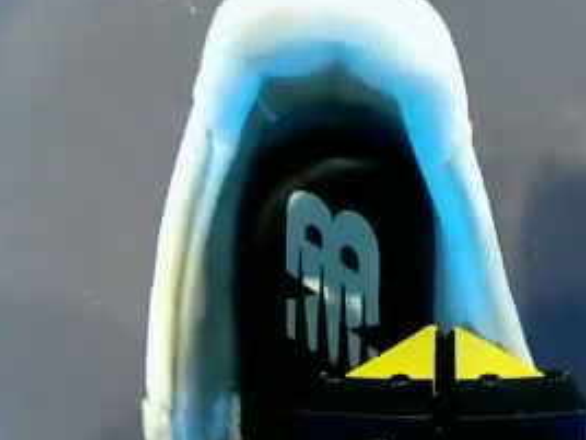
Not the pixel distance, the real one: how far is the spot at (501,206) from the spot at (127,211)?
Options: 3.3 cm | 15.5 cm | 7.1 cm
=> 15.5 cm
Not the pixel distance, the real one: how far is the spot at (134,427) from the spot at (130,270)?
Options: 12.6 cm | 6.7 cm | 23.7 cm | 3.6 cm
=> 6.7 cm
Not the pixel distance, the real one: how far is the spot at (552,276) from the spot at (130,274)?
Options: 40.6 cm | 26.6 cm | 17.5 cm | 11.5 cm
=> 17.5 cm
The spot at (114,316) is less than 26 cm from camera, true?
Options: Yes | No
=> Yes
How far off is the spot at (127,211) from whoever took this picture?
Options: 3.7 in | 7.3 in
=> 7.3 in
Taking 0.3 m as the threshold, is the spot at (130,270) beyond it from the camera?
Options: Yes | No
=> No
